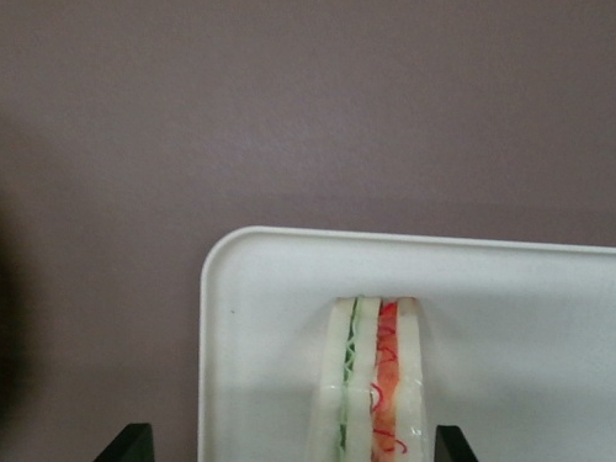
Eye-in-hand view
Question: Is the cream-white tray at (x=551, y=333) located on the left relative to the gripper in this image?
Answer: No.

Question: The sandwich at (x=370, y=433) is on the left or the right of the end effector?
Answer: Right.

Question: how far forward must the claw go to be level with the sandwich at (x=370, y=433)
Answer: About 5.8 centimetres.

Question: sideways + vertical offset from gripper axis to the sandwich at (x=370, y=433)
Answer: Right: 3.0 centimetres, down: 3.0 centimetres.

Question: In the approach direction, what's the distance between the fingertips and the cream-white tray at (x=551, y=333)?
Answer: About 11.1 centimetres.

